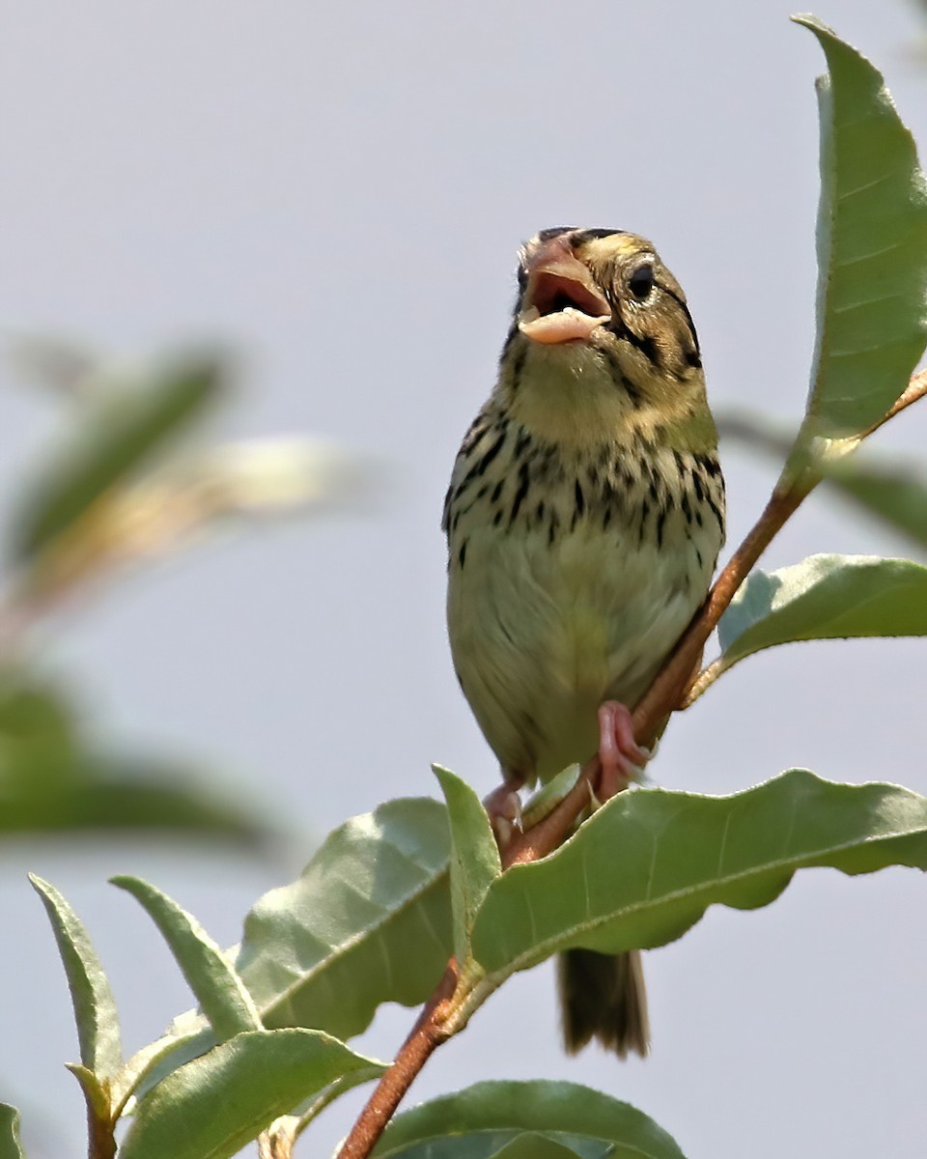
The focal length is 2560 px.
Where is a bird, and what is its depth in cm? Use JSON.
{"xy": [581, 545], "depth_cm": 41.9}
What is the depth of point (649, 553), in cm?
41.7
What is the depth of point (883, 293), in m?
0.29
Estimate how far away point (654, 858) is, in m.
0.28
